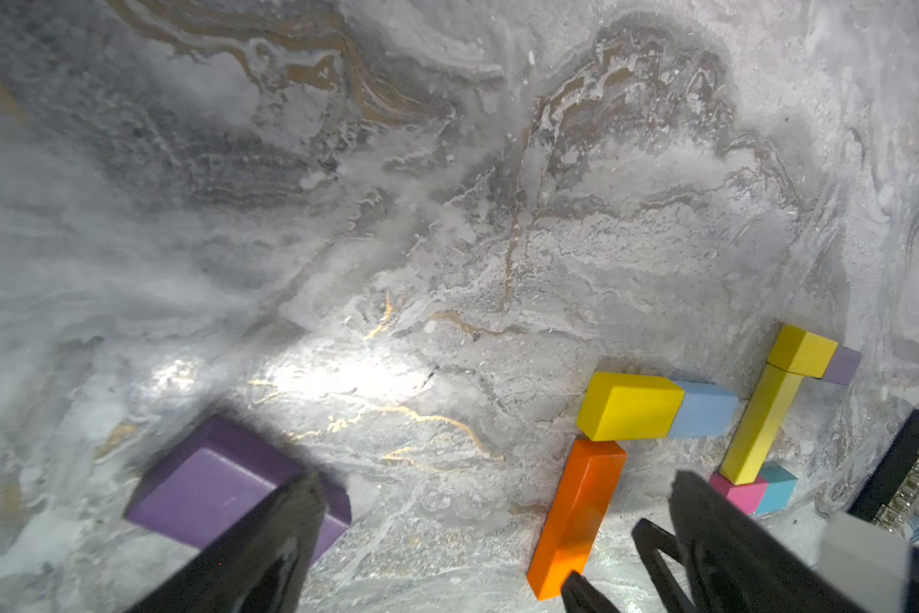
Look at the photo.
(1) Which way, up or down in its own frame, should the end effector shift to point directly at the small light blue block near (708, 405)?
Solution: down
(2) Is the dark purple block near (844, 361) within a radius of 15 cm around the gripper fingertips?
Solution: no
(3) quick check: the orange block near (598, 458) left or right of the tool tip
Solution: right
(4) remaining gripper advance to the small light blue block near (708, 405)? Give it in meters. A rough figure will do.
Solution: 0.11 m
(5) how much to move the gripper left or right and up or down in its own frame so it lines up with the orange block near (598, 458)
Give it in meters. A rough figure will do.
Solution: 0.05 m right; 0.08 m down
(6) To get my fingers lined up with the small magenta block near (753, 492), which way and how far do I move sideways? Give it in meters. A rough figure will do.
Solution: 0.21 m right
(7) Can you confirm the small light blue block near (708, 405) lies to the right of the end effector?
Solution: yes
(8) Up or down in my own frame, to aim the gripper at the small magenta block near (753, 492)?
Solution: down
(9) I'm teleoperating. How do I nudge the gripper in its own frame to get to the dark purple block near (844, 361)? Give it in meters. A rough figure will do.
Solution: 0.29 m right; 0.10 m down; 0.18 m forward
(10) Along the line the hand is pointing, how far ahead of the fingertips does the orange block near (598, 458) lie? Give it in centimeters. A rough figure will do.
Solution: 7 cm
